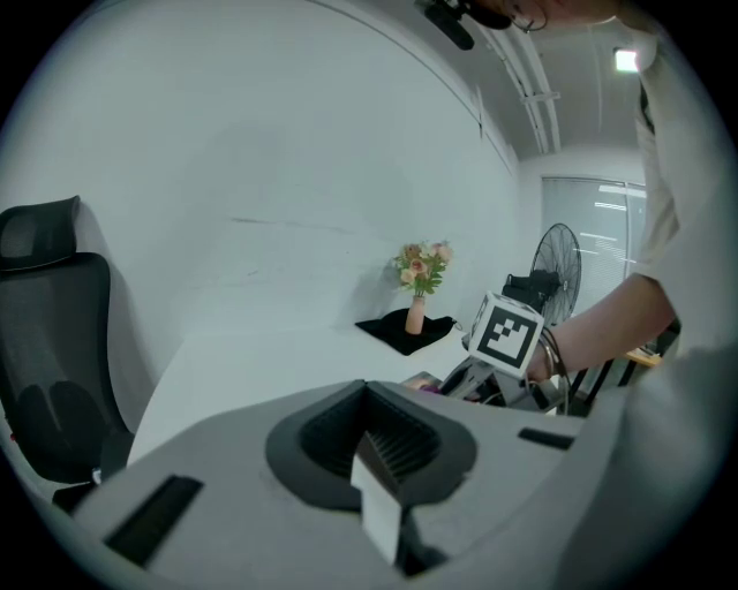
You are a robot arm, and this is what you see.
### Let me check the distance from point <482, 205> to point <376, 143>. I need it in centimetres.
Straight line: 94.2 centimetres.

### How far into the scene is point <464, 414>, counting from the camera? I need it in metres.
0.063 metres.

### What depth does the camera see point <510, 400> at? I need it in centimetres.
That's 13.9 centimetres.

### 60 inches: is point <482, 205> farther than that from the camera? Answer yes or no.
No.

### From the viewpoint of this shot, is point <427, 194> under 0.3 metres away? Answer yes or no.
No.

